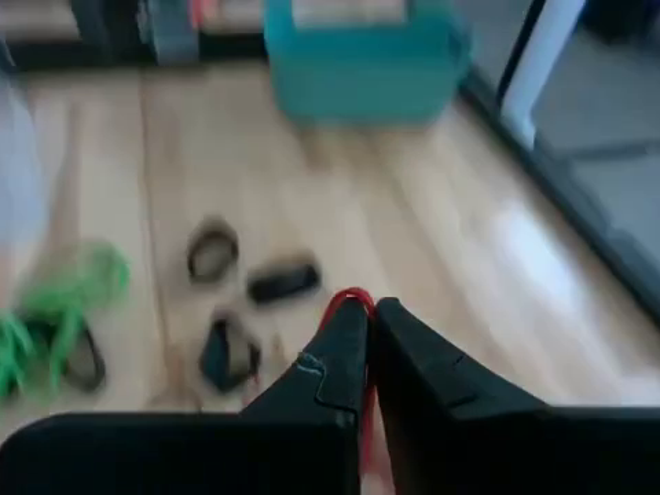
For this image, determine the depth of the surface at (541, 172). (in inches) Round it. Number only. 17
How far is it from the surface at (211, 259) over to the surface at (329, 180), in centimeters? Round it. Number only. 13
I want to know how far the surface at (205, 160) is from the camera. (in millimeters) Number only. 414
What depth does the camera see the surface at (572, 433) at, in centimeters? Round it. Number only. 4
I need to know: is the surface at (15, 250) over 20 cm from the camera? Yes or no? yes
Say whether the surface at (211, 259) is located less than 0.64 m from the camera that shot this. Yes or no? yes
